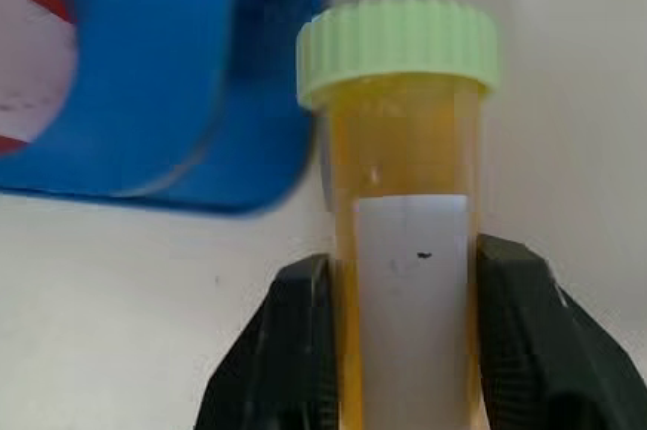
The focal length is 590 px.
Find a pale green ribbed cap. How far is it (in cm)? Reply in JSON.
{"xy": [410, 34], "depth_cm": 8.3}
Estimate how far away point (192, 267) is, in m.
0.123
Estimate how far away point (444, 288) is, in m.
0.088
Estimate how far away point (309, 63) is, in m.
0.089
